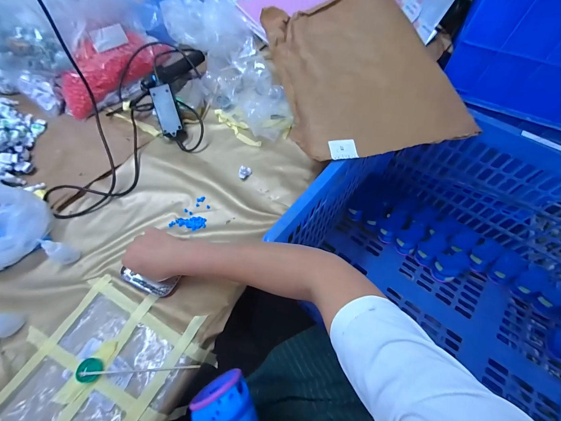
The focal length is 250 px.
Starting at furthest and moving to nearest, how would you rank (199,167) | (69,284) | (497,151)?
1. (497,151)
2. (199,167)
3. (69,284)

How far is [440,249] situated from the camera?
0.850 metres

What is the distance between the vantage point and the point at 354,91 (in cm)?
65.6

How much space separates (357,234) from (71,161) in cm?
85.5

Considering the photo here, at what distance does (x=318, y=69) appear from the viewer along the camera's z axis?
697mm

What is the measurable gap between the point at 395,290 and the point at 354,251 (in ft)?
0.578

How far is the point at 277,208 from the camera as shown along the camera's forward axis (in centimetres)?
54.5

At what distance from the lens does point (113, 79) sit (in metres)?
0.678

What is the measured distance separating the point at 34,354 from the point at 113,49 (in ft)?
2.412

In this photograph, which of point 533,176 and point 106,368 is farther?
point 533,176

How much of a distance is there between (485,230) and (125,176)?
1072 mm

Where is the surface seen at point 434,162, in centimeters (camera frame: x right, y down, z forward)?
(48.9, -15.1, 80.5)

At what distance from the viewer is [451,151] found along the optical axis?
28.73 inches

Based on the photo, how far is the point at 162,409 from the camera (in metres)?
0.371

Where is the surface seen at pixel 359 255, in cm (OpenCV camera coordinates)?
(28.1, 15.8, 90.0)

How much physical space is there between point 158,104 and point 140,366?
1.790 ft

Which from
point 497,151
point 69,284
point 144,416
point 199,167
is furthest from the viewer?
point 497,151

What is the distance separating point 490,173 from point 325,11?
2.259ft

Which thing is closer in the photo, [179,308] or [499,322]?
[179,308]

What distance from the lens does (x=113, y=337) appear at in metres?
0.411

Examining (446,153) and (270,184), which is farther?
(446,153)

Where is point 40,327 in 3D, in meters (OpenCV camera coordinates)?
(-0.397, 0.194, 0.420)

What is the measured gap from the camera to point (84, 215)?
0.527 m
